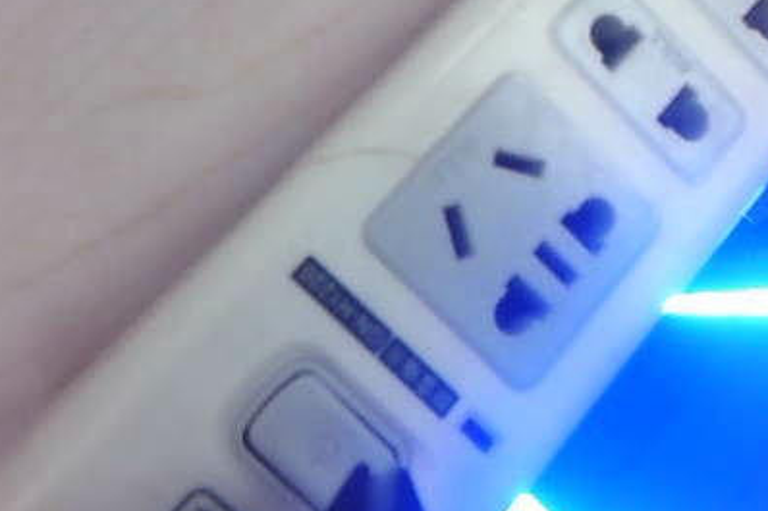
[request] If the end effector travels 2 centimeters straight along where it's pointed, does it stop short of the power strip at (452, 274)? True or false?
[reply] True.
